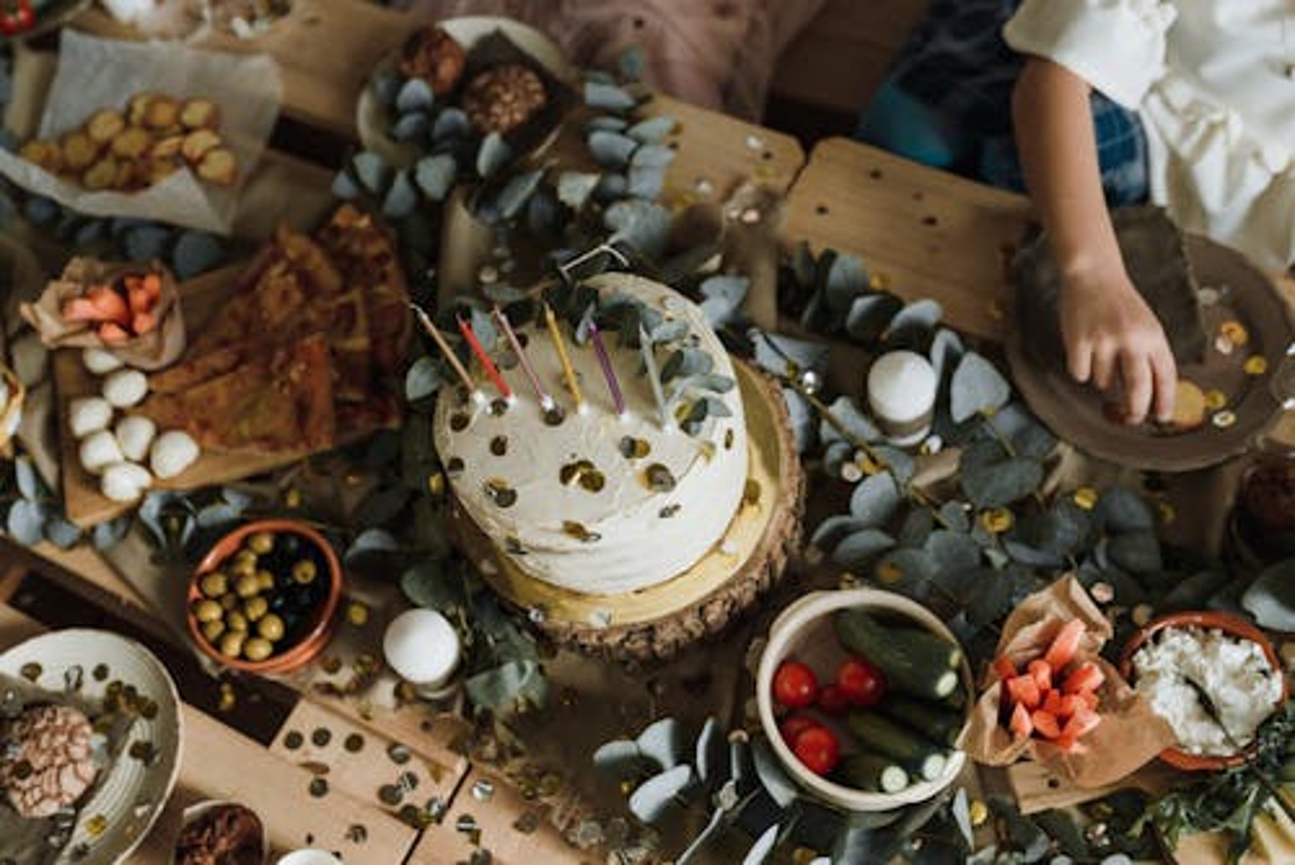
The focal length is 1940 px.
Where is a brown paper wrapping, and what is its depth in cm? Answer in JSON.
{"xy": [1114, 695], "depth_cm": 120.4}
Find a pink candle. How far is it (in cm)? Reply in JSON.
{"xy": [524, 361], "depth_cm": 121.5}
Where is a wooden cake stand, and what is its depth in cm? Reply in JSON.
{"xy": [695, 586], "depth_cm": 128.4}
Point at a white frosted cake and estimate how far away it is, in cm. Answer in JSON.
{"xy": [602, 454], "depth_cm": 120.8}
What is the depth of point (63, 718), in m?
1.363
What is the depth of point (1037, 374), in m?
1.393
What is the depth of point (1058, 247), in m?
1.374
